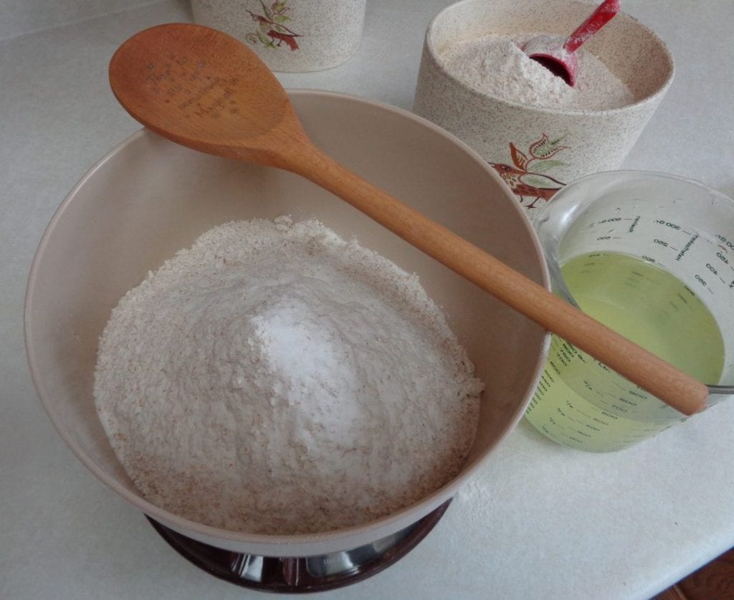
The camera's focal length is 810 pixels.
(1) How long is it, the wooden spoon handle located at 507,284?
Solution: Approx. 212 mm.
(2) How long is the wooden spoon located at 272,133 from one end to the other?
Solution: Approx. 349 mm.
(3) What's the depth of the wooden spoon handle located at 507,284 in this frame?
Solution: Approx. 356 mm.
